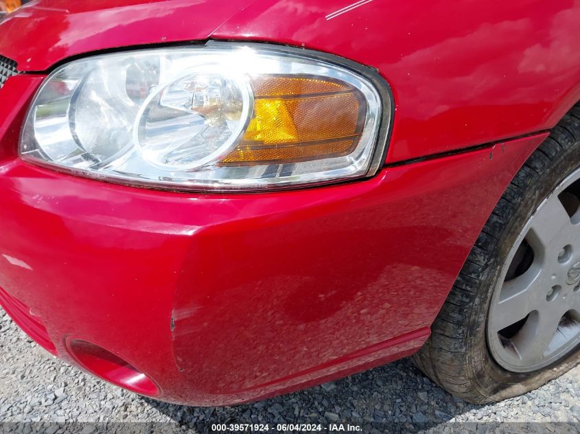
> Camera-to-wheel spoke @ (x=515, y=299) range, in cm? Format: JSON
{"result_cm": 144.4}
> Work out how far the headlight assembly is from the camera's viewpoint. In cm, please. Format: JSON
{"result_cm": 111.0}
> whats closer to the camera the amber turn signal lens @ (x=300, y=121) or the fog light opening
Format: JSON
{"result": "amber turn signal lens"}
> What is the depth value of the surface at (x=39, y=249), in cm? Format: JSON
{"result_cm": 113.0}
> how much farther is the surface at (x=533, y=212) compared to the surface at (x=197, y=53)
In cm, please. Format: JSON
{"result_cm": 23.0}
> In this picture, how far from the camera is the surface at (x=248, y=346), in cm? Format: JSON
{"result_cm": 116.6}
